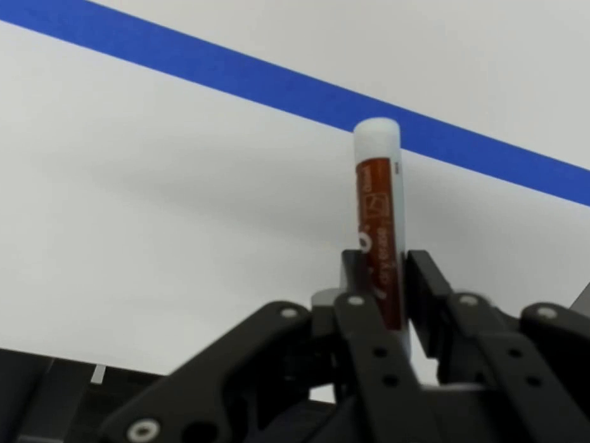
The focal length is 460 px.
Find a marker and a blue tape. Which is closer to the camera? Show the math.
Marker: pixel (378, 153), depth ≈ 16.5 cm
Blue tape: pixel (82, 23), depth ≈ 25.2 cm
Comparison: 16.5 < 25.2
Answer: marker
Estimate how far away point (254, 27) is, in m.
0.26
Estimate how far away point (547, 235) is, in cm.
34.8
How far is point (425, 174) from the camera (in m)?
0.32
